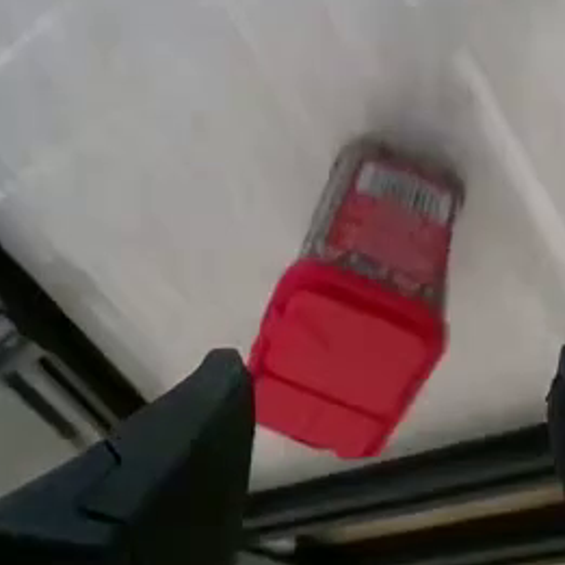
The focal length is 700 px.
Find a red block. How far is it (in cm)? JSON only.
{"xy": [362, 301], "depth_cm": 16.6}
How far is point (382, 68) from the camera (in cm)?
22.3
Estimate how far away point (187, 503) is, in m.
0.072
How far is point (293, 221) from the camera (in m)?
0.264
